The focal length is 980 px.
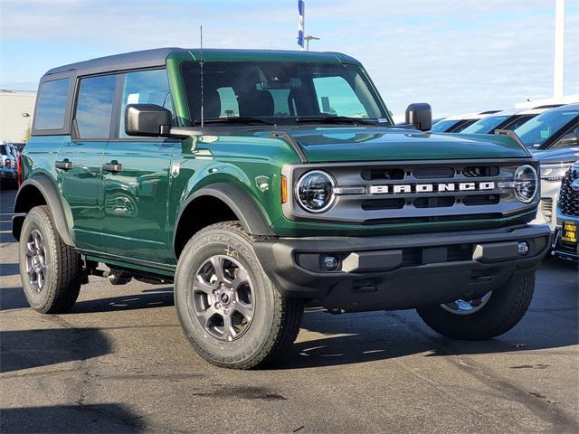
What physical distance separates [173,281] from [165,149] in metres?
0.93

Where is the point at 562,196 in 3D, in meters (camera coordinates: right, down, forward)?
(2.57, -0.19, 9.24)

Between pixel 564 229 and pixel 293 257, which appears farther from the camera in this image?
pixel 564 229

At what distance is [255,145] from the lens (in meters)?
5.77

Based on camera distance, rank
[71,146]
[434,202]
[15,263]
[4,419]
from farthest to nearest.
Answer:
[15,263] → [71,146] → [434,202] → [4,419]

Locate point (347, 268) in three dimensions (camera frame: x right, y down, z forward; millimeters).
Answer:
(318, 278, 5340)

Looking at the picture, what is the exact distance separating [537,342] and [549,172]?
14.3ft

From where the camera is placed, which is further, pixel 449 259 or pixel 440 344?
pixel 440 344

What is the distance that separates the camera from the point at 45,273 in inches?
311

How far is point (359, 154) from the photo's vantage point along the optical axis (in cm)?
554

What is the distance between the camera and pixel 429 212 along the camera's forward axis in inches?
225

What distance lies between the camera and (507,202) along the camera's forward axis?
239 inches

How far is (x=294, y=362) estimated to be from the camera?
6137mm

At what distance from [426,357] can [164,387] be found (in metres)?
1.77

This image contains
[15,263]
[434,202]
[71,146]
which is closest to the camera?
[434,202]

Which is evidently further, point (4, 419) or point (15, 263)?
point (15, 263)

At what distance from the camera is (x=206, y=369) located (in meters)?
5.96

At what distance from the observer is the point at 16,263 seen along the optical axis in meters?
11.4

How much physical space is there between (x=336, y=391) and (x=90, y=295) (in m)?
4.21

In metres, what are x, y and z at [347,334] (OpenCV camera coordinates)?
(0.42, 0.84, 7.01)

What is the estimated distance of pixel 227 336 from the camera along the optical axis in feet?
19.3

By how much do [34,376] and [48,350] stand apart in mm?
759

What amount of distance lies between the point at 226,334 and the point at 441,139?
1792mm
